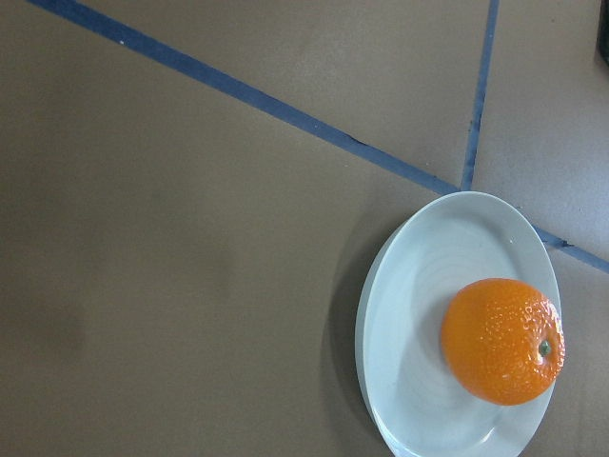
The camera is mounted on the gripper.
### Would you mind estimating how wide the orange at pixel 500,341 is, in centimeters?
Around 7.2 centimeters

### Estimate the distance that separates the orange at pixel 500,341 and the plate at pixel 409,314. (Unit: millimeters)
Around 55 millimeters

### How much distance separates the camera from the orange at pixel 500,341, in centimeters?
Around 26.0 centimeters

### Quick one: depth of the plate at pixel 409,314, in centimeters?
Around 28.2 centimeters

